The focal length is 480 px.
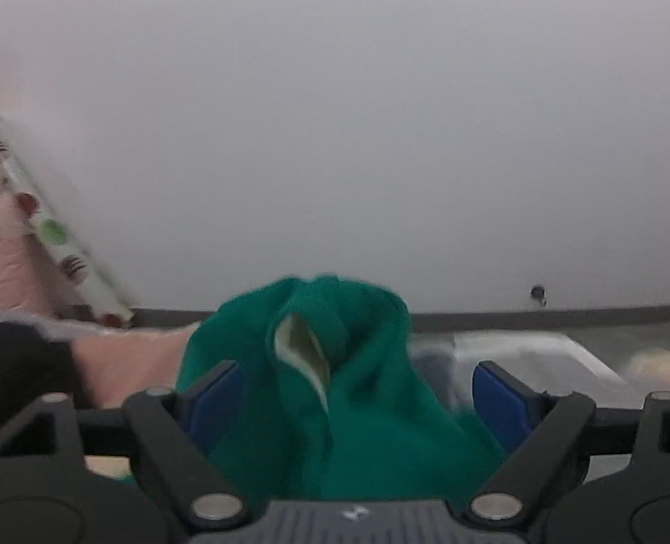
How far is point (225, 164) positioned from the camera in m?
1.328

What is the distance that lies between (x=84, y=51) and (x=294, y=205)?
0.838m

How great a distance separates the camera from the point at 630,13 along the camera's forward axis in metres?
1.000

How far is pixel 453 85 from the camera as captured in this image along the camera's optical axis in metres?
1.162

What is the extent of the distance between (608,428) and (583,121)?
4.335 ft

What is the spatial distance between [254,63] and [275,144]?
0.772 feet

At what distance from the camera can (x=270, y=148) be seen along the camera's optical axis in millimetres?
1292

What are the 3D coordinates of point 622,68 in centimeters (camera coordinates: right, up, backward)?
(79.6, 57.0, -107.0)

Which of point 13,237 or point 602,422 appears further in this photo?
point 13,237

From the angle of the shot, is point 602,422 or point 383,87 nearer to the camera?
point 602,422

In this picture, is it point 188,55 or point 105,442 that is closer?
point 105,442

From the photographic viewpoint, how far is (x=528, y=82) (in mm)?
1130

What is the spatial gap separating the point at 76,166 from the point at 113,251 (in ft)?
1.034

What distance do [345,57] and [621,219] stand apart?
93.5 centimetres

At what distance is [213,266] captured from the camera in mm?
1471

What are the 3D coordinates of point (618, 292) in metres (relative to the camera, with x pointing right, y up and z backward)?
(0.909, -0.069, -1.346)

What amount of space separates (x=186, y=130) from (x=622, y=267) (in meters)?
1.391

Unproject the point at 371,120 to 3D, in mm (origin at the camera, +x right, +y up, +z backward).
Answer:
(95, 404, -1228)

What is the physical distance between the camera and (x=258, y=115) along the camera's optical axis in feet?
4.124

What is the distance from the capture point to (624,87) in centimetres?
109.1

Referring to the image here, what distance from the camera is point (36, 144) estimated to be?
1371mm
